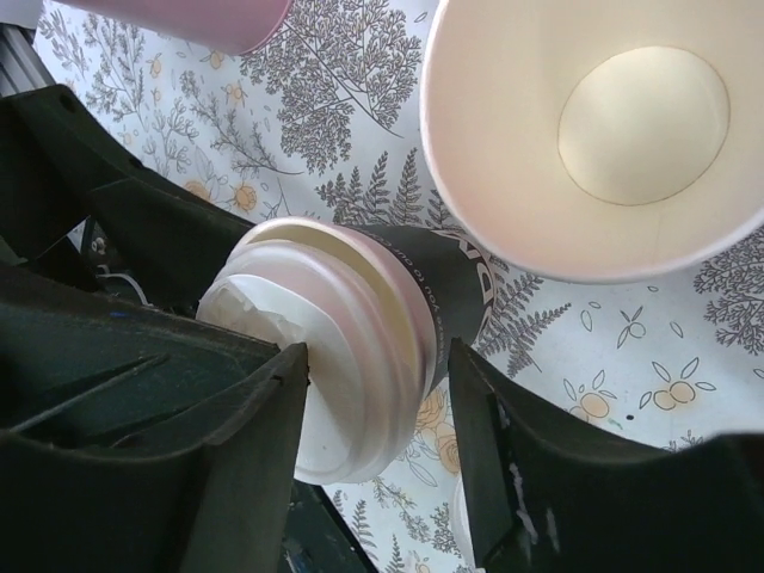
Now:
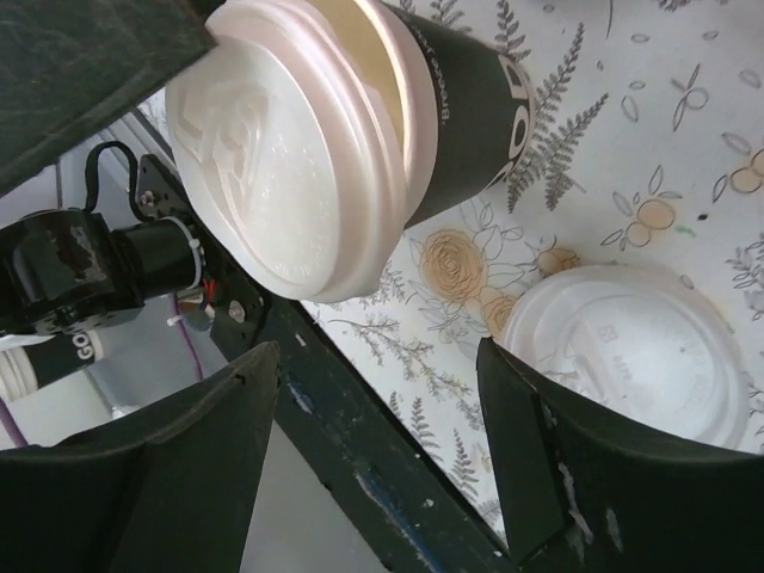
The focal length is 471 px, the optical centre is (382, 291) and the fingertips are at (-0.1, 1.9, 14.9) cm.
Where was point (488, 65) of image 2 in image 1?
[469, 273]
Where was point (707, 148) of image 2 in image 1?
[640, 368]
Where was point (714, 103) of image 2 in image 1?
[649, 337]
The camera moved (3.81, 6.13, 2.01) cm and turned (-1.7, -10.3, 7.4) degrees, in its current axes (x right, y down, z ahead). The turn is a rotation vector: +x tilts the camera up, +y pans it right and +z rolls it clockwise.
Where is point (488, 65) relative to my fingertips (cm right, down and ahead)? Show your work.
Same point in image 1: (469, 273)
Lens distortion: small
Without the rotation = (469, 273) rotated by (1.7, 10.3, -7.4) degrees = (556, 240)
Disparity in y = 240 − 65 = 175 px
Pixels from centre = 240 − 291 = -51 px
Depth = (focal length × move down − pixels from centre × move ahead) ÷ disparity = (471 × 6.13 − (-51) × 2.01) ÷ 175 = (2887.23 − (-102.51)) ÷ 175 = 2989.74 ÷ 175 = 17.1 cm
Right of the camera = (x − centre x) × depth ÷ focal length = (488 − 382) × 17.1 ÷ 471 = 3.8 cm
Down from the camera = (y − centre y) × depth ÷ focal length = (65 − 291) × 17.1 ÷ 471 = -8.2 cm
Offset = (right, down, depth) − fingertips = (3.8, -8.2, 17.1) − (-0.1, 1.9, 14.9) = (3.9, -10.1, 2.2) cm
Would the fingertips close on that exact spot? no
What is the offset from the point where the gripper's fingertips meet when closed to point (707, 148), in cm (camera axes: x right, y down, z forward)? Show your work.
Same point in image 1: (640, 368)
Lens distortion: small
Without the rotation = (640, 368) rotated by (1.7, 10.3, -7.4) degrees = (770, 319)
Disparity in y = 319 − 148 = 171 px
Pixels from centre = 319 − 291 = 28 px
Depth = (focal length × move down − pixels from centre × move ahead) ÷ disparity = (471 × 6.13 − 28 × 2.01) ÷ 171 = (2887.23 − 56.28) ÷ 171 = 2830.95 ÷ 171 = 16.6 cm
Right of the camera ≈ 11.7 cm
Down from the camera ≈ -5.1 cm
Offset = (right, down, depth) − fingertips = (11.7, -5.1, 16.6) − (-0.1, 1.9, 14.9) = (11.8, -7.0, 1.7) cm
Would the fingertips close on that exact spot? no
